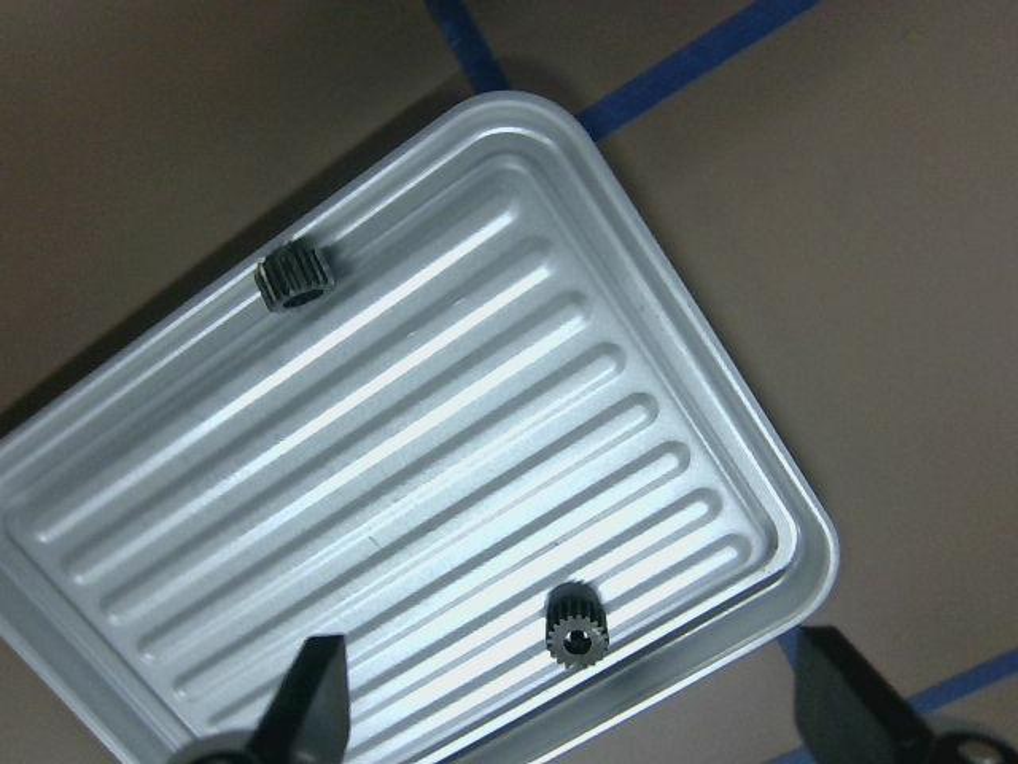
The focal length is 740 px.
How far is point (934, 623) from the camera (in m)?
0.26
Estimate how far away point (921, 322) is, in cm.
23.4
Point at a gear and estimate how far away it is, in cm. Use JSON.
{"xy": [578, 624], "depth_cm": 25.0}
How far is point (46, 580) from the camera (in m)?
0.26
